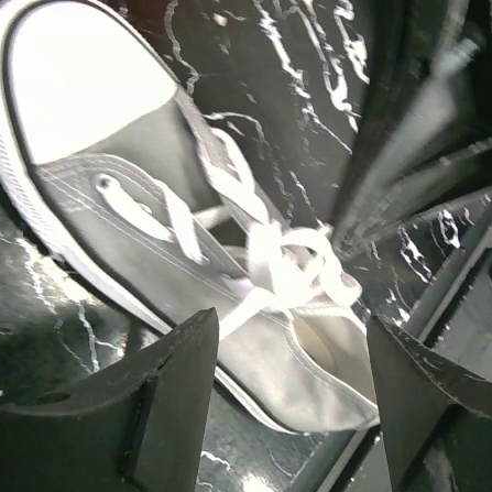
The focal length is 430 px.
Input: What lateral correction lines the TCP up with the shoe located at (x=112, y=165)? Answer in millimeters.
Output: Left 72mm
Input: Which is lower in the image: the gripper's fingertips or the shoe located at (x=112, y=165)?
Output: The gripper's fingertips
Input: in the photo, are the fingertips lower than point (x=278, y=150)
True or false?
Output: True
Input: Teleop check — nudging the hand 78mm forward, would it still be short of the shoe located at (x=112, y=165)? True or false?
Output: False
